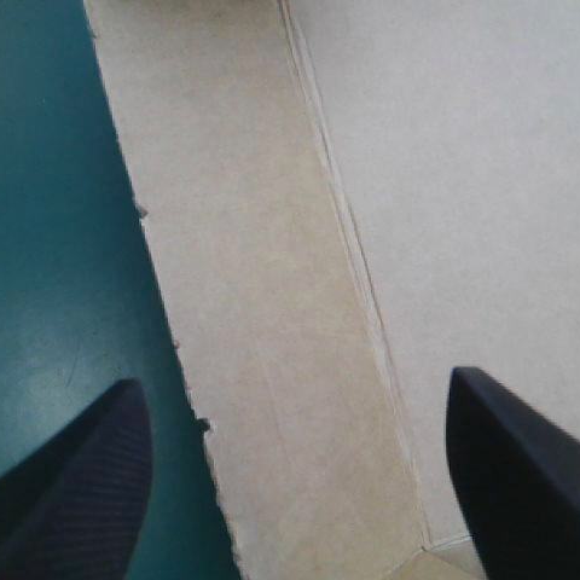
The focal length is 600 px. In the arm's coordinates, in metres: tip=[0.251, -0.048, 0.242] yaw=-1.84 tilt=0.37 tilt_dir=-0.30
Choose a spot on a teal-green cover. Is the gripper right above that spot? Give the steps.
Teal-green cover: pixel (6, 241)
Spot straight below the gripper: (291, 335)
Offset right in the picture ~ -0.137 m
Offset up in the picture ~ 0.046 m
Picture right, in the arm's axes = (cos(yaw), sin(yaw)) = (cos(-1.84), sin(-1.84)) = (-0.266, -0.964)
Picture up, in the arm's axes = (-sin(yaw), cos(yaw)) = (0.964, -0.266)
Move = offset right * picture right + offset up * picture up = -0.137 * (-0.266, -0.964) + 0.046 * (0.964, -0.266) = (0.081, 0.120) m
New position = tip + move = (0.251, -0.048) + (0.081, 0.120) = (0.332, 0.072) m
Distance to move = sqrt(0.081**2 + 0.120**2) = 0.145 m
Lined up (within 0.02 m)? 0.145 >= 0.02, so no
